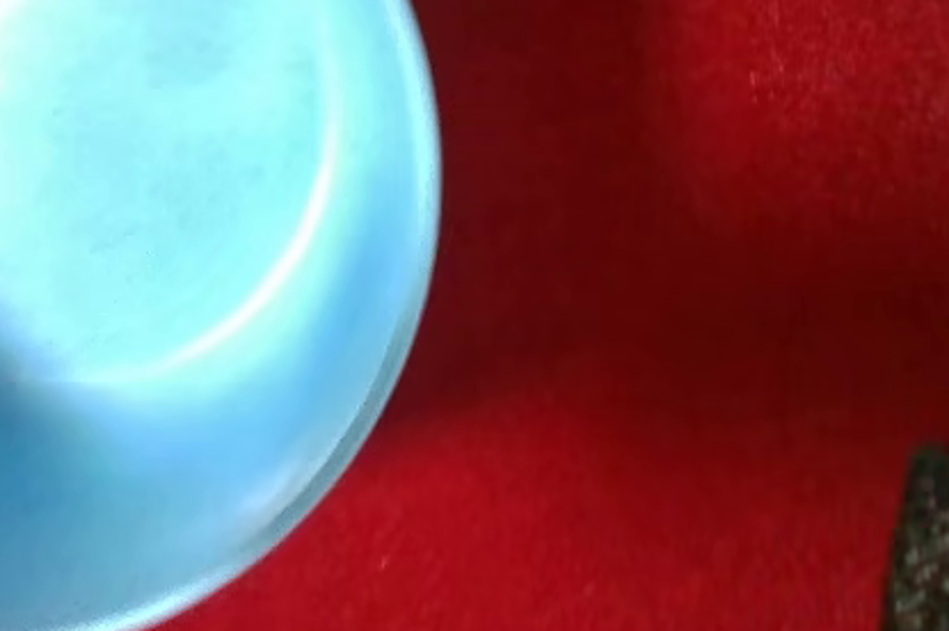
distance from fingertips to the bowl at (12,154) - 114 millimetres
